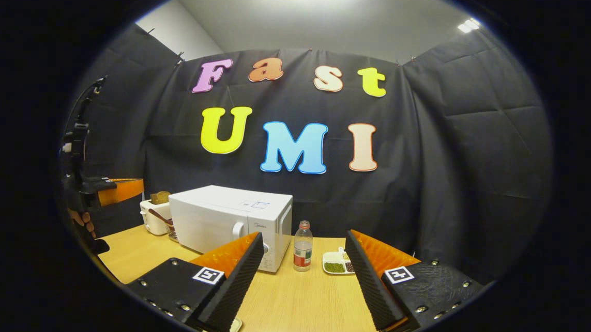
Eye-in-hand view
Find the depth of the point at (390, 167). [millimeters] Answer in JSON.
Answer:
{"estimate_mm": 757}
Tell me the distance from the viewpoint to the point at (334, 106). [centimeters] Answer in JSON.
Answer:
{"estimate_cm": 84.4}
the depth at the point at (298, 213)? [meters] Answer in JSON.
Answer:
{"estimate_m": 0.838}
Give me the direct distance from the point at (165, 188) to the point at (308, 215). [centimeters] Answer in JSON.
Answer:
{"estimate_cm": 97.1}
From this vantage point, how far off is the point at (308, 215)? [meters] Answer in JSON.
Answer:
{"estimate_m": 0.830}
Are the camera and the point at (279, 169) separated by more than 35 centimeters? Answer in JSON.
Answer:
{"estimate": true}
